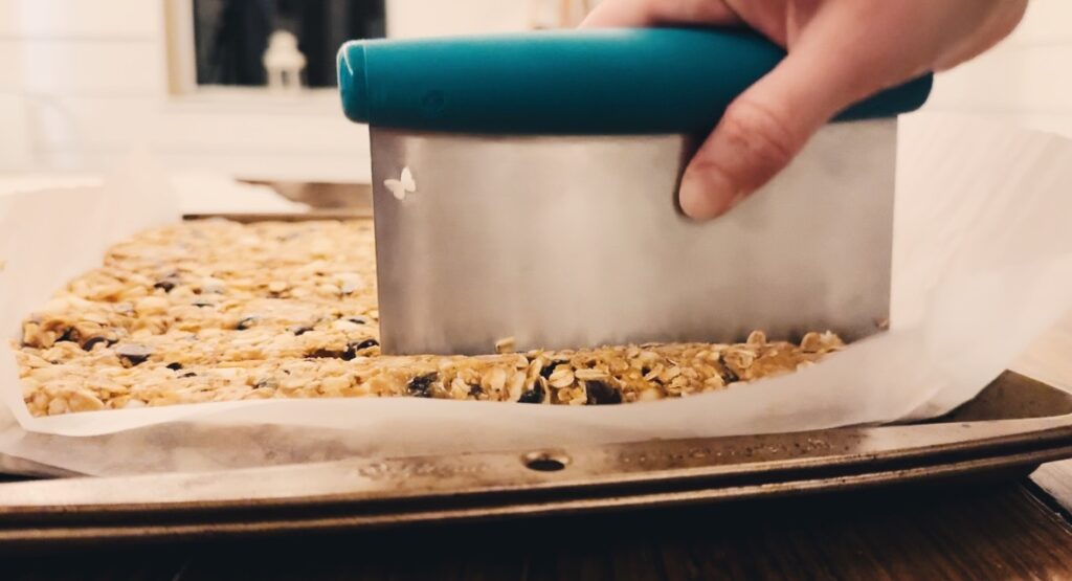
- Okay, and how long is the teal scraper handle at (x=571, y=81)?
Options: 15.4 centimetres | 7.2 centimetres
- 15.4 centimetres
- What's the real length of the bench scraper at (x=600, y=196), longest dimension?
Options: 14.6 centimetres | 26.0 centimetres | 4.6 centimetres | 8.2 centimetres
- 14.6 centimetres
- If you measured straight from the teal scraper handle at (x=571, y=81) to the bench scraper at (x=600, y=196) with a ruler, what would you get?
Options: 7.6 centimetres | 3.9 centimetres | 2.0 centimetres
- 3.9 centimetres
